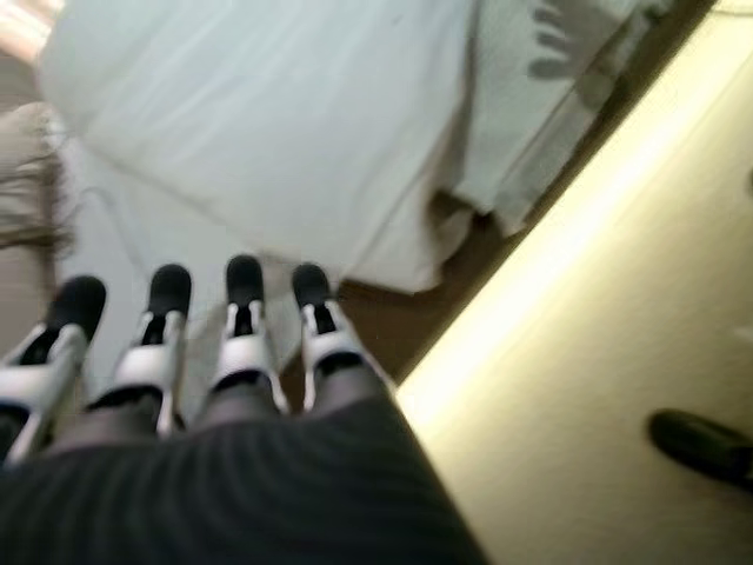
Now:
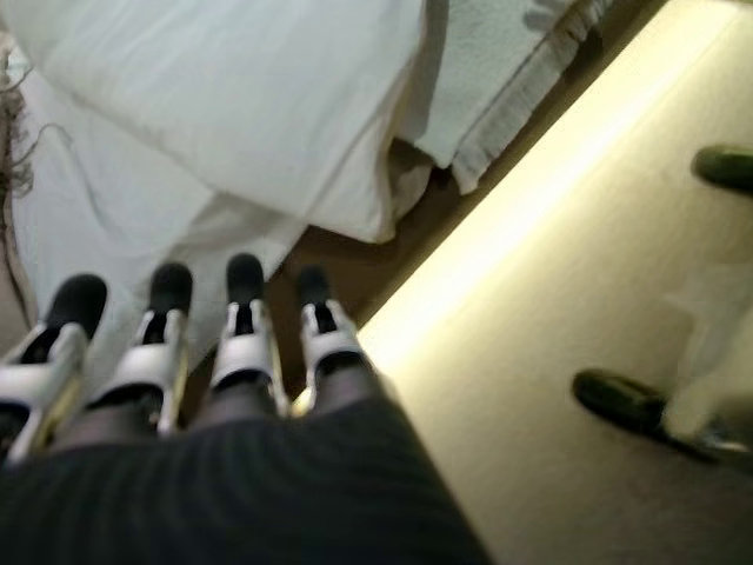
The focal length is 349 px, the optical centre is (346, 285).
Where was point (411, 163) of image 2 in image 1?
[451, 208]
